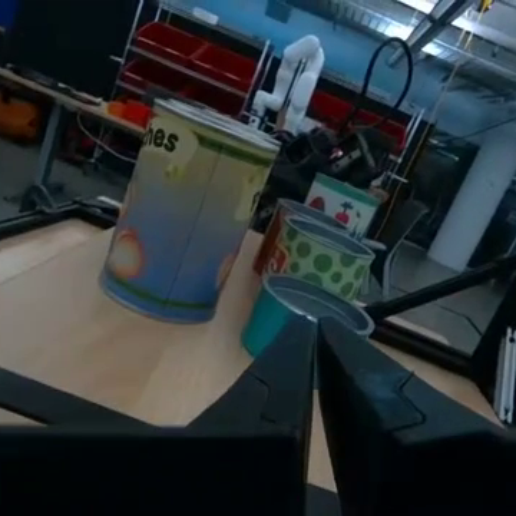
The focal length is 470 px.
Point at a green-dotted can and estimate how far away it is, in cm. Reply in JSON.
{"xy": [320, 255], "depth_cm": 27.8}
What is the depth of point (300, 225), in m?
0.308
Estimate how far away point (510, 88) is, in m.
3.971
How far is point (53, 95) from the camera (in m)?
2.615
